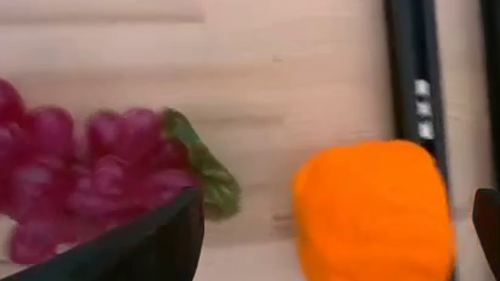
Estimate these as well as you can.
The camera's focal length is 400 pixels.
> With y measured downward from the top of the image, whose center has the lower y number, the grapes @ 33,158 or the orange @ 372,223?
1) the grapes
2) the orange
1)
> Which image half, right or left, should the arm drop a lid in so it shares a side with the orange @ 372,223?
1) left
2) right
2)
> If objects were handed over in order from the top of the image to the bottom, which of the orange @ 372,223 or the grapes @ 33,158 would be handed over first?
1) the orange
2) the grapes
2)
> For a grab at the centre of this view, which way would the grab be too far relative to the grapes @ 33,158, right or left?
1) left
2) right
2)
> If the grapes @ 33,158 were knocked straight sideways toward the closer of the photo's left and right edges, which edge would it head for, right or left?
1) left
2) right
1)
